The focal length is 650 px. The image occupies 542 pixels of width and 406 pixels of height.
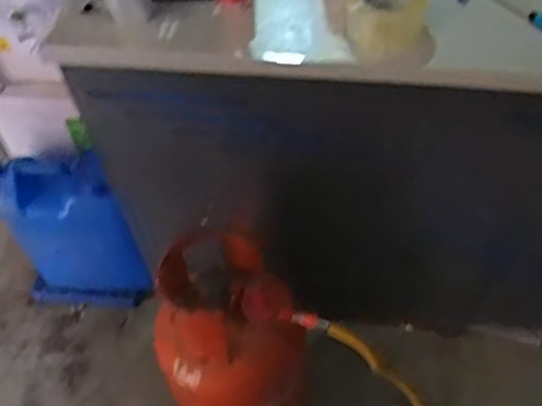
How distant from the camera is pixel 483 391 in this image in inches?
59.58

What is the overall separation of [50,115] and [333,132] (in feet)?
2.447

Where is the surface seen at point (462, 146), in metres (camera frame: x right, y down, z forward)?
(0.355, -0.103, 1.193)

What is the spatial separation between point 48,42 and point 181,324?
1.779 feet

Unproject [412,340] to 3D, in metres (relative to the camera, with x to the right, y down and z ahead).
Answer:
(0.347, 0.339, 1.564)

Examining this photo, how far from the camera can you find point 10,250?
197.0 centimetres

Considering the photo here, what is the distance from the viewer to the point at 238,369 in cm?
120.9

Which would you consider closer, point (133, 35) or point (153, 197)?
point (133, 35)

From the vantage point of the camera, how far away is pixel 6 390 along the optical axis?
179.5cm

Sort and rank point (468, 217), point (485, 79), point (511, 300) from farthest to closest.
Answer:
1. point (511, 300)
2. point (468, 217)
3. point (485, 79)

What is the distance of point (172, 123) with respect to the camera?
1.256 meters

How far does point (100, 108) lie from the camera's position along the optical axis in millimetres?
1264

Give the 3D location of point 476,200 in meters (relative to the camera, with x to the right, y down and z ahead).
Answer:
(0.434, -0.003, 1.354)

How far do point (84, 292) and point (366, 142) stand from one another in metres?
0.943

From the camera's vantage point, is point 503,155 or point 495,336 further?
point 495,336

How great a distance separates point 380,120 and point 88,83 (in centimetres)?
53.7

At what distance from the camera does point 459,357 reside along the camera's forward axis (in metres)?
1.546

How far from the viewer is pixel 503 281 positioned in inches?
61.25

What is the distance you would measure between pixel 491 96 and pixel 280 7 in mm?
388

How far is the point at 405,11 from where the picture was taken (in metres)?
1.012

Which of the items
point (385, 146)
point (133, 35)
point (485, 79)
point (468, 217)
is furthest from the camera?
point (468, 217)

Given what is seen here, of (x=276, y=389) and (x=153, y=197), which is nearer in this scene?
(x=276, y=389)

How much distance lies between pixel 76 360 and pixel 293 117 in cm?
98.2
